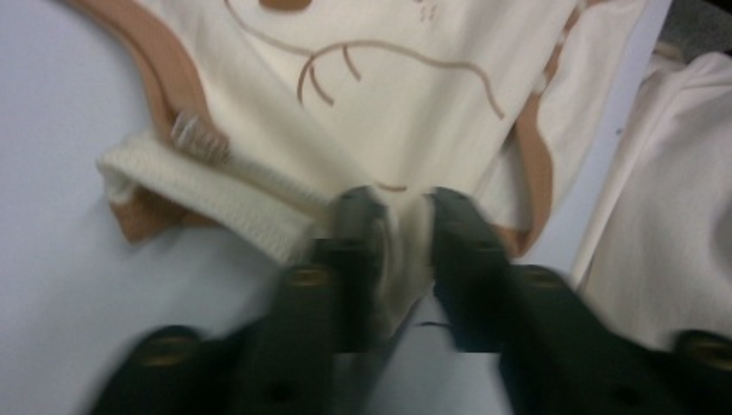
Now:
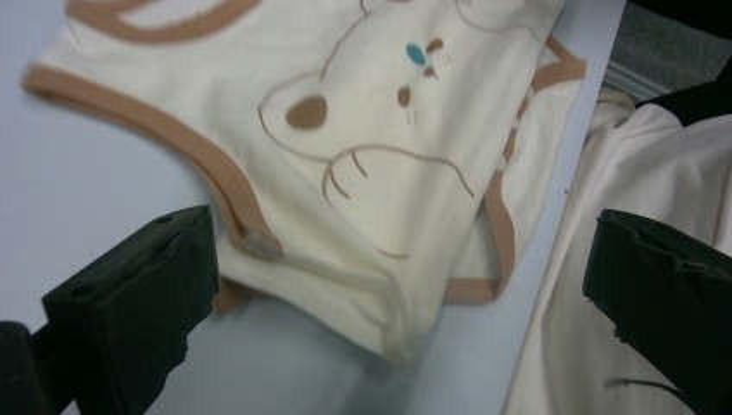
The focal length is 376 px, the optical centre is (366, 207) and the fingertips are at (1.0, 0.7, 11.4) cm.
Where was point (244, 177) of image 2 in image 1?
[188, 56]
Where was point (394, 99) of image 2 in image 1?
out of view
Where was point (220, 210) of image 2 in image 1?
[148, 96]
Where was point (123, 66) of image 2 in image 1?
out of view
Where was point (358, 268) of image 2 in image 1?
[336, 195]
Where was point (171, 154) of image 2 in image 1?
[95, 26]
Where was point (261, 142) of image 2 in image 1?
[219, 18]
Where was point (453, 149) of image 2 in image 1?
[480, 53]
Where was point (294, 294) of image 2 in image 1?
[240, 220]
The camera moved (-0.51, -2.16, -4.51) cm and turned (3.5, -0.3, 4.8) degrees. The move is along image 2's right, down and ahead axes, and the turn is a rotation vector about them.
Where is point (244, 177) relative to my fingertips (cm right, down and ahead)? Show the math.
In image 1: (188, 56)
Lens distortion: small
Corrected for the turn = (188, 56) rotated by (-3.5, 0.3, -4.8) degrees = (183, 97)
Disparity in y = 97 − 177 = -80 px
Pixels from centre = 97 − 207 = -110 px
Depth = (focal length × move down − pixels from centre × move ahead) ÷ disparity = (376 × (-2.16) − (-110) × (-4.51)) ÷ (-80) = (-812.16 − 496.1) ÷ (-80) = -1308.26 ÷ (-80) = 16.4 cm
Right of the camera = (x − centre x) × depth ÷ focal length = (244 − 366) × 16.4 ÷ 376 = -5.3 cm
Down from the camera = (y − centre y) × depth ÷ focal length = (177 − 207) × 16.4 ÷ 376 = -1.3 cm
Offset = (right, down, depth) − fingertips = (-5.3, -1.3, 16.4) − (1.0, 0.7, 11.4) = (-6.3, -2.0, 5.0) cm
Between the fingers? no
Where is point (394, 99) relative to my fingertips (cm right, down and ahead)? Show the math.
In image 1: out of view, so can't triangulate
Depth by eye ≈ 19.9 cm
Right of the camera = (x − centre x) × depth ÷ focal length = (394 − 366) × 19.9 ÷ 376 = 1.5 cm
Down from the camera = (y − centre y) × depth ÷ focal length = (99 − 207) × 19.9 ÷ 376 = -5.7 cm
Offset = (right, down, depth) − fingertips = (1.5, -5.7, 19.9) − (1.0, 0.7, 11.4) = (0.5, -6.4, 8.5) cm
Between the fingers? no
